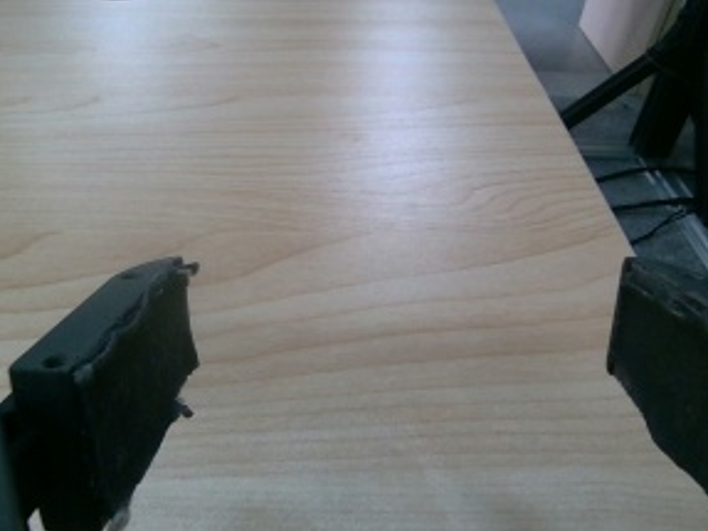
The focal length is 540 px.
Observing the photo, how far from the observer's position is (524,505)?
12.3 centimetres

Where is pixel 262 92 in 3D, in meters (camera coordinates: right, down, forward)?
(-0.045, -0.085, 0.262)

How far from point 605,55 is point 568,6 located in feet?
1.64

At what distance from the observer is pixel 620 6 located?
172.4cm

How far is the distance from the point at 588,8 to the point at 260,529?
2327 mm

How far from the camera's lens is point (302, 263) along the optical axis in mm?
178

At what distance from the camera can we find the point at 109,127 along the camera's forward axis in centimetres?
23.7

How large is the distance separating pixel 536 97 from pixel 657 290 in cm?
20.2

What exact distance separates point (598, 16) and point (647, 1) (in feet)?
1.12

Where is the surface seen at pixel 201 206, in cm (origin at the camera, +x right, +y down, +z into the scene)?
(-5.7, -2.2, 19.8)

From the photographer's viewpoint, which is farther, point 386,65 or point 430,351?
point 386,65

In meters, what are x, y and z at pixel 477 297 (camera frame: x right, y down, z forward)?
(0.039, 0.010, 0.168)

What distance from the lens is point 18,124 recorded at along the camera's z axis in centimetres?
23.9

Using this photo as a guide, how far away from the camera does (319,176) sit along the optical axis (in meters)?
0.21

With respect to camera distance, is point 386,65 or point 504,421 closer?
point 504,421

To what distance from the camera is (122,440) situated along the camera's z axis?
73 mm

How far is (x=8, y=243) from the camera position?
182 mm

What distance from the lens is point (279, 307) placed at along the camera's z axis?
0.537 ft

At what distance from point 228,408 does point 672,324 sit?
104 mm

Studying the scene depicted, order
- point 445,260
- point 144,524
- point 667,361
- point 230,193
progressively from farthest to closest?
point 230,193
point 445,260
point 144,524
point 667,361

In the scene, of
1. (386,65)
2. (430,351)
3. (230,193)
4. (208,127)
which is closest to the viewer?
(430,351)

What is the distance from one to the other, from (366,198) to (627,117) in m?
1.60

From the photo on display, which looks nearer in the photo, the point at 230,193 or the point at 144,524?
the point at 144,524
